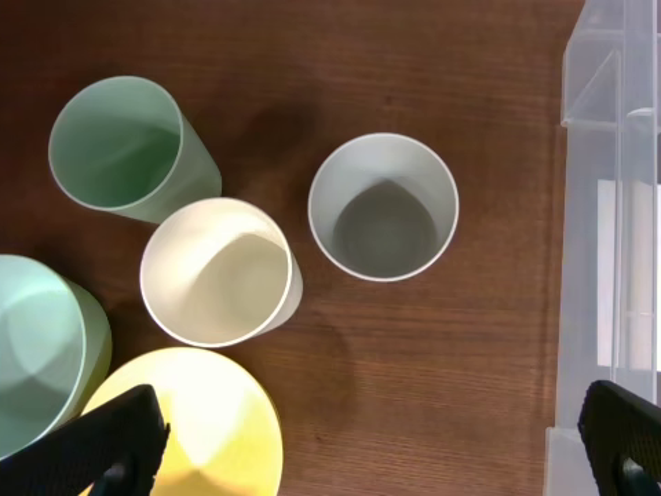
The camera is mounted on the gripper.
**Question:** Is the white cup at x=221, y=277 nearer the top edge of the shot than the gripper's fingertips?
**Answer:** yes

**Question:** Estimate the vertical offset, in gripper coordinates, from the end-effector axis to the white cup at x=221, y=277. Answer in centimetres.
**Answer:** down: 7.8

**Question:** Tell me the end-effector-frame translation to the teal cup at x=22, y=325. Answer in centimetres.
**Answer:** left: 24.6, then down: 11.1, then forward: 18.1

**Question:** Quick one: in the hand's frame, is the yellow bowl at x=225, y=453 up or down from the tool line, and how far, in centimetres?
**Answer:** down: 17.1

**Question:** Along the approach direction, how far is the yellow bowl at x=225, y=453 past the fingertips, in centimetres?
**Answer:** 12.8

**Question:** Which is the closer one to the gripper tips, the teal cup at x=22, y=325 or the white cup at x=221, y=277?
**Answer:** white cup

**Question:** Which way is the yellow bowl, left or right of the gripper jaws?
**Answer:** left

